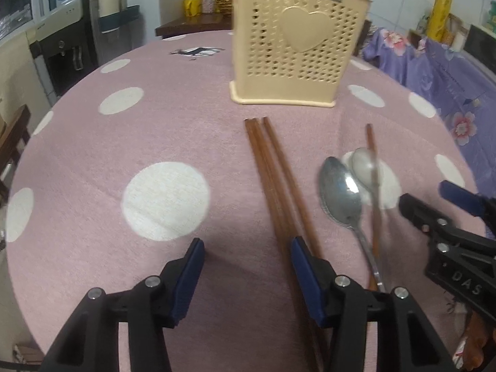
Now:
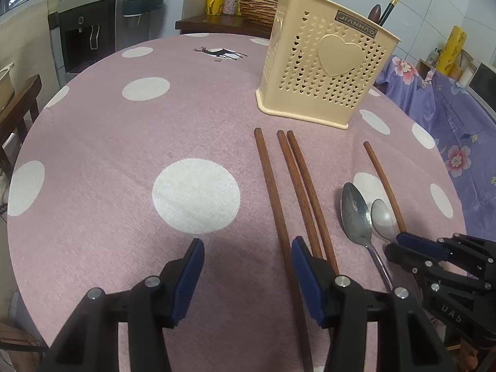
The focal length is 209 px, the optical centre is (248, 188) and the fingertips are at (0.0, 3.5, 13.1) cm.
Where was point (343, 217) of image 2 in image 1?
[329, 204]
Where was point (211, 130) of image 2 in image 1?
[181, 130]
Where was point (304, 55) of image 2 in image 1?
[266, 35]
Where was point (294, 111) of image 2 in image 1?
[271, 96]
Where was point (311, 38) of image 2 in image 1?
[270, 15]
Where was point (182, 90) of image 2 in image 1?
[154, 95]
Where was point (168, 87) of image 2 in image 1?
[142, 95]
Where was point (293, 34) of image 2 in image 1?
[249, 15]
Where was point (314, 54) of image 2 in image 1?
[277, 31]
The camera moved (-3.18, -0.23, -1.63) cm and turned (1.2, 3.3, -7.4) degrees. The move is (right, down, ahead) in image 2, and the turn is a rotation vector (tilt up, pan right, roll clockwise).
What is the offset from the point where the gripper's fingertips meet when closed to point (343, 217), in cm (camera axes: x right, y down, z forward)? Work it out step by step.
Same point in image 1: (329, 204)
Lens distortion: too large to triangulate
Estimated depth ~ 16.5 cm
Right of the camera ~ 8.2 cm
Down from the camera ~ 2.5 cm
From the fingertips = (right, down, depth) - fingertips = (8.2, 2.5, 16.5) - (0.0, 3.5, 13.1) = (8.2, -1.0, 3.4) cm
Would closing now pinch that exact spot? no
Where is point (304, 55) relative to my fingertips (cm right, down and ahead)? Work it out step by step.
Same point in image 1: (266, 35)
Lens distortion: too large to triangulate
Estimated depth ~ 18.1 cm
Right of the camera ~ 5.9 cm
Down from the camera ~ -13.9 cm
From the fingertips = (right, down, depth) - fingertips = (5.9, -13.9, 18.1) - (0.0, 3.5, 13.1) = (5.9, -17.4, 5.0) cm
Would closing now pinch that exact spot? no
